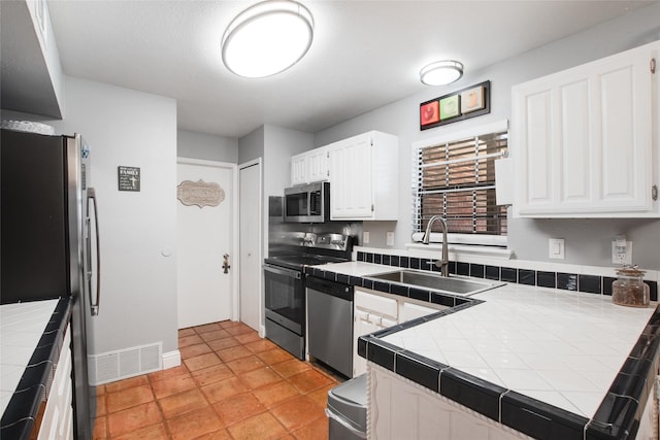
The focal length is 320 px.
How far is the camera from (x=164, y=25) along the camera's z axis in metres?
1.86

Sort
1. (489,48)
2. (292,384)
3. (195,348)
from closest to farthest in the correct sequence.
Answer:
(489,48) → (292,384) → (195,348)

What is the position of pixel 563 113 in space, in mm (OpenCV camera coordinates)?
(1220, -555, 1682)

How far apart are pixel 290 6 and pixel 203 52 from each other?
84 cm

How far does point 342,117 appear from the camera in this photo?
3520mm

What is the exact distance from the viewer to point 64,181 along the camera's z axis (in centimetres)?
165

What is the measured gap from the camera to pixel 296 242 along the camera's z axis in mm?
3865

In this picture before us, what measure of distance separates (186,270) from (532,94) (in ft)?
12.8

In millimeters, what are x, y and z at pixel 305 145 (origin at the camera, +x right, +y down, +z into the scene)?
(-305, -933, 4047)

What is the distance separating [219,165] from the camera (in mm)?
4211

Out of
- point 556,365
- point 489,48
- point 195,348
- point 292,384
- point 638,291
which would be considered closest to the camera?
point 556,365

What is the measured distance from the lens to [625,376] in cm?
83

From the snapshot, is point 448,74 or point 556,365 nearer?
point 556,365

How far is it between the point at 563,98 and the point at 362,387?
5.78 ft

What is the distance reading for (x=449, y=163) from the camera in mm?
2600

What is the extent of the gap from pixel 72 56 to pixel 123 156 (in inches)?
30.5

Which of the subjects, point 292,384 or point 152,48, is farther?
point 292,384

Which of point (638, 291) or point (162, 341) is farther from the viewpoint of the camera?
point (162, 341)

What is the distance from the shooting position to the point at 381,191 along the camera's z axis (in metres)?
2.83

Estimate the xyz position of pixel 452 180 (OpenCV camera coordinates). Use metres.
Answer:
(0.99, -0.32, 2.60)

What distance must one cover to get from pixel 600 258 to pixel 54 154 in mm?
2984

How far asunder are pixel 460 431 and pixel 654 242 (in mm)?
1605

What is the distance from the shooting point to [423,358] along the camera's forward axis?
37.0 inches
